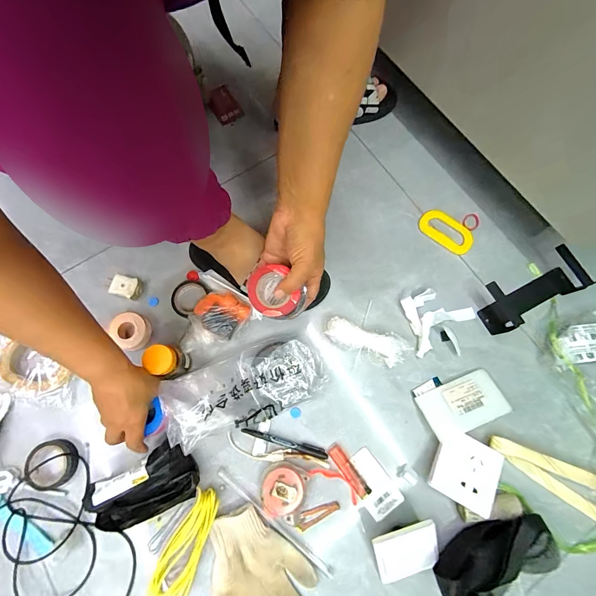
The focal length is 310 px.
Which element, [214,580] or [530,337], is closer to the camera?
[214,580]

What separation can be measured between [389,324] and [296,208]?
1.004 ft

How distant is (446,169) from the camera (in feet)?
2.183

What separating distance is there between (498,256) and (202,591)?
76.0 centimetres

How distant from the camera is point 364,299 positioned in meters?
0.567

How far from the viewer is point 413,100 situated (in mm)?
672

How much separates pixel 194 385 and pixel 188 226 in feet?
0.807

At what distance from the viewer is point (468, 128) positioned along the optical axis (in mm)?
582

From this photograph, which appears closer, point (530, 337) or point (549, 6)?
point (549, 6)

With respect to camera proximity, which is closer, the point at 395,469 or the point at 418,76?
the point at 395,469

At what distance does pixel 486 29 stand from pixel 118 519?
99.2 cm

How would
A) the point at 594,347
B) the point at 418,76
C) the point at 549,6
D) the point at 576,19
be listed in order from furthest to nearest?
1. the point at 418,76
2. the point at 594,347
3. the point at 549,6
4. the point at 576,19

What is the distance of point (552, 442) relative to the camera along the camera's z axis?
514 millimetres

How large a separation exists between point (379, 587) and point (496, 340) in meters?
0.438

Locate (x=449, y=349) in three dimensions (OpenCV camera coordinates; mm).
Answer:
(265, 91, 544)

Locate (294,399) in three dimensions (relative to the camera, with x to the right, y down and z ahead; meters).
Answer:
(-0.005, 0.162, 0.491)

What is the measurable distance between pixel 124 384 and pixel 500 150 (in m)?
0.669

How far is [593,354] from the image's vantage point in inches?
21.99

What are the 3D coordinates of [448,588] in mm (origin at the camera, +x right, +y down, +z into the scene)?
(191, 369, 393)

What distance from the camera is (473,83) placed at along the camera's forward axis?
0.567 metres

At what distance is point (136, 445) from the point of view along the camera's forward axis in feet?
1.432

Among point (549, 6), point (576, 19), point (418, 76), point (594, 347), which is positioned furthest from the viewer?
point (418, 76)

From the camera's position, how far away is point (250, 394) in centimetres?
49.4
